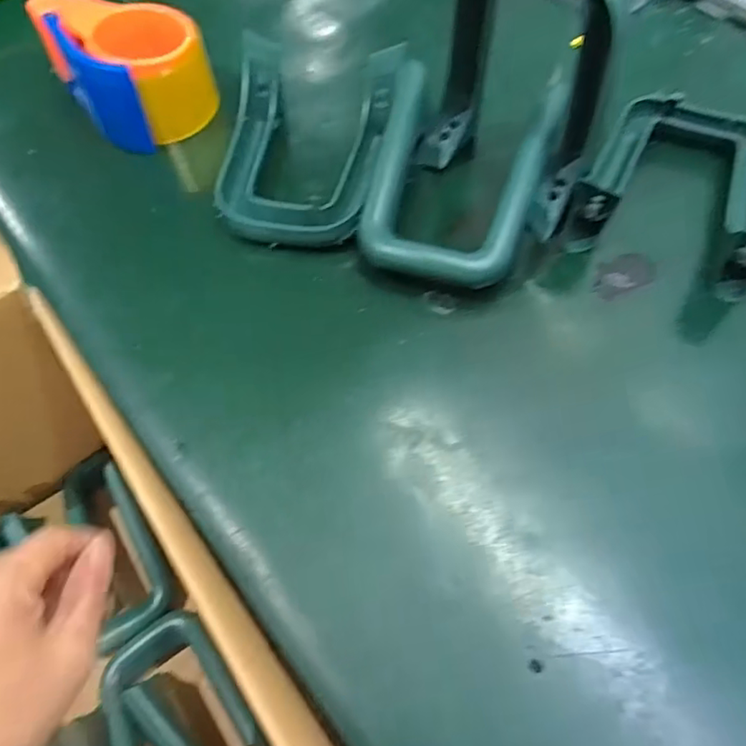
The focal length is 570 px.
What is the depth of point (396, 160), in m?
0.39
